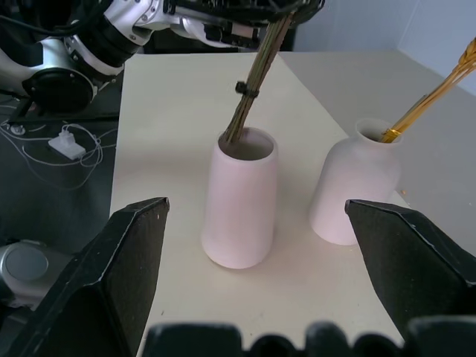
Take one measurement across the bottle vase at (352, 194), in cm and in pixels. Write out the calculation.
Real size ≈ 14.2 cm
Opposite edges: (333, 242), (382, 120)
Apparent size = √((382 - 333)² + (242 - 120)²) = 131 px
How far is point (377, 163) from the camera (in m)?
0.261
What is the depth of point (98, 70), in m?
0.327
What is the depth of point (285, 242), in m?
0.337
